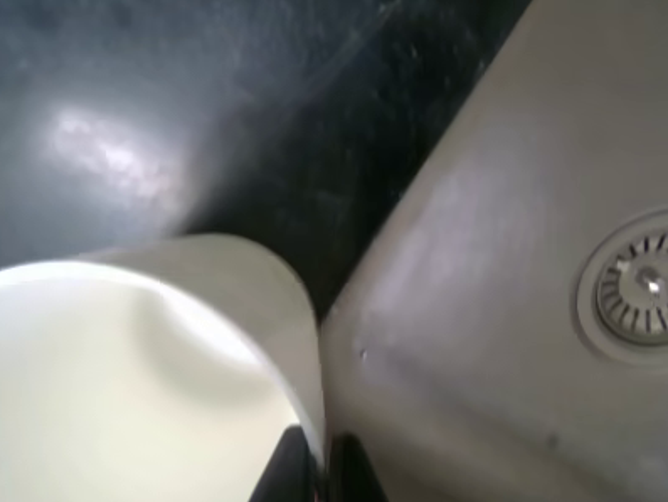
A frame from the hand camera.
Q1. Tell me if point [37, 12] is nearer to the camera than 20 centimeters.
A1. yes

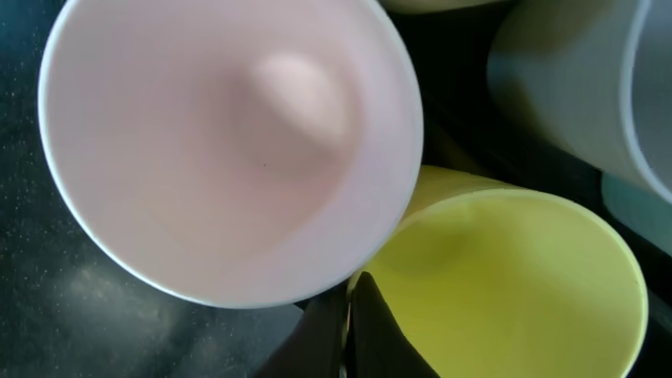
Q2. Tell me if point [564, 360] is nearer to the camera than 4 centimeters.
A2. no

